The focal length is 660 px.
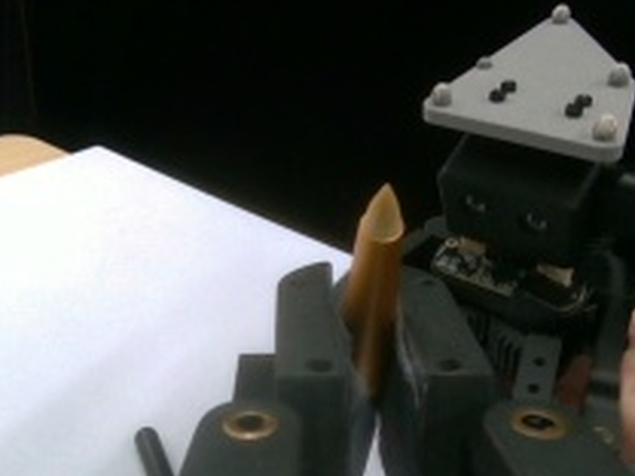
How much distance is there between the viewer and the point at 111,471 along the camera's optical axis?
0.979ft

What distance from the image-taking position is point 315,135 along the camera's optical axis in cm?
111.5

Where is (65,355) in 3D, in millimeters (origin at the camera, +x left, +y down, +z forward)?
(141, 66, 360)

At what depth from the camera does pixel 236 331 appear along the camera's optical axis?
418 mm

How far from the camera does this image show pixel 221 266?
0.48 meters

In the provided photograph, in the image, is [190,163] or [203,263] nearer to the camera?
[203,263]

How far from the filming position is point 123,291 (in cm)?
42.7

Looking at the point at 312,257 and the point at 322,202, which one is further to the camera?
the point at 322,202

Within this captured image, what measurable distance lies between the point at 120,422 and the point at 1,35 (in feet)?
4.09

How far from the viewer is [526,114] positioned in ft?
0.61

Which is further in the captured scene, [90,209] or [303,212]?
[303,212]

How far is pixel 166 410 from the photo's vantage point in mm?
342

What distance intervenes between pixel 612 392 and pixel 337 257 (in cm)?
37.6

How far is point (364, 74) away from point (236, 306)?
0.68 metres

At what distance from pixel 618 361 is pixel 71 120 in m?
1.38

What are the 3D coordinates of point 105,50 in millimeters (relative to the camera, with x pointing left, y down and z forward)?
(410, -361, 1278)

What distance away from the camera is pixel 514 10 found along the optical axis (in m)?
0.92

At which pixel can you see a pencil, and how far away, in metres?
(373,279), 0.088 metres
